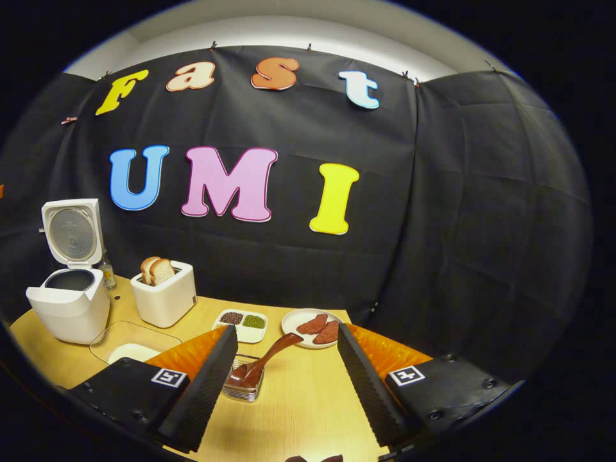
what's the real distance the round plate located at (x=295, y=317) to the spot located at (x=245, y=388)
roughly 36.5 centimetres
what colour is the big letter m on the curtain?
the big m is pinkish purple.
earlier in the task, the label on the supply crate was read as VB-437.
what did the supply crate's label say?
the supply crate's label said VB-437.
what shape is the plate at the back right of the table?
round
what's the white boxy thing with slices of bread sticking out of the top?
it's a toaster.
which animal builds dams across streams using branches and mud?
beavers build dams out of branches and mud.
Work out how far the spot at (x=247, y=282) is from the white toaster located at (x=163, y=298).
roughly 38.5 centimetres
